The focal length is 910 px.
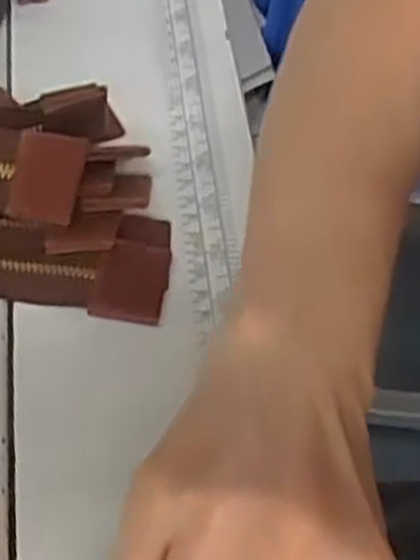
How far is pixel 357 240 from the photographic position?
0.302 m

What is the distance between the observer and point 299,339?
0.912ft

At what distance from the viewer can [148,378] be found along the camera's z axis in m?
0.325

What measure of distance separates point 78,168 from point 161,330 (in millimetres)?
70

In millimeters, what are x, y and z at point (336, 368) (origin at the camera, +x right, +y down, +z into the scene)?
(37, 26, 275)

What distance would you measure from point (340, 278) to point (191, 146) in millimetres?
140

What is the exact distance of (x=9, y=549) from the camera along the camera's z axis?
0.281m

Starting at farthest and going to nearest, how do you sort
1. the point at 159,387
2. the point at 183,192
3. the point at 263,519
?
the point at 183,192 → the point at 159,387 → the point at 263,519

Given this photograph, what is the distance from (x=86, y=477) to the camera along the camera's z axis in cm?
30.4

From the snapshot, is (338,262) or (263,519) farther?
(338,262)

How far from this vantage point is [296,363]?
272 mm

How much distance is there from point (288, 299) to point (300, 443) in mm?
54

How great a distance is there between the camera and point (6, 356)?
323 millimetres

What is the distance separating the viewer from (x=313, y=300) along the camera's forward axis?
0.936ft

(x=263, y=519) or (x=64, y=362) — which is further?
(x=64, y=362)

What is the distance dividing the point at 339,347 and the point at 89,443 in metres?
0.092

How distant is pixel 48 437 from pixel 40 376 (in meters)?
0.023

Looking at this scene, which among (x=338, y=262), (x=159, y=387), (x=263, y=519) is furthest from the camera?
(x=159, y=387)

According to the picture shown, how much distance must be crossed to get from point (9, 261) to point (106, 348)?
5.3 cm

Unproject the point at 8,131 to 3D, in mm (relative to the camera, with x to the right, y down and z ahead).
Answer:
(-78, -58, 352)

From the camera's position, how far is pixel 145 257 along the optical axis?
13.81 inches

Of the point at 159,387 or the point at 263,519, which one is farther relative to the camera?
the point at 159,387

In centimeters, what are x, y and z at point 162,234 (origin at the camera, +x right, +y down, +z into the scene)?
(-1.9, -1.8, 36.8)
